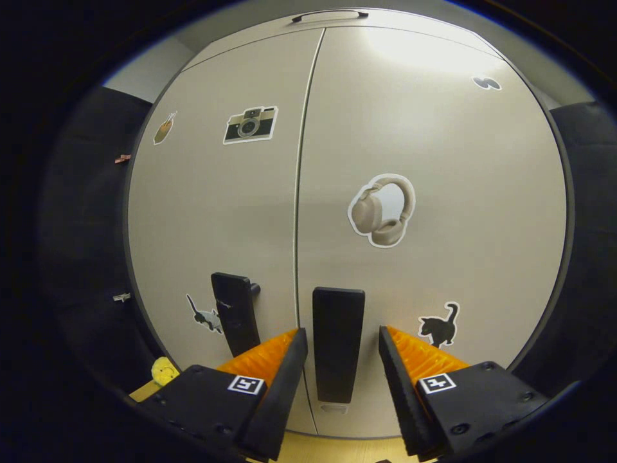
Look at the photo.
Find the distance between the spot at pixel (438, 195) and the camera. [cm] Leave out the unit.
12.0
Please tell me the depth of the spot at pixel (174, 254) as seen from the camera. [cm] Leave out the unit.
19.3
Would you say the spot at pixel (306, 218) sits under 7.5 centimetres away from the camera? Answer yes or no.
No
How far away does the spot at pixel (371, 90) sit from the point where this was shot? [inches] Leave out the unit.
4.9
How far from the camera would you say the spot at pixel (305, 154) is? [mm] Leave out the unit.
143
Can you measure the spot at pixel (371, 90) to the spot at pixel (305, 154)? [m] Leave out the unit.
0.084
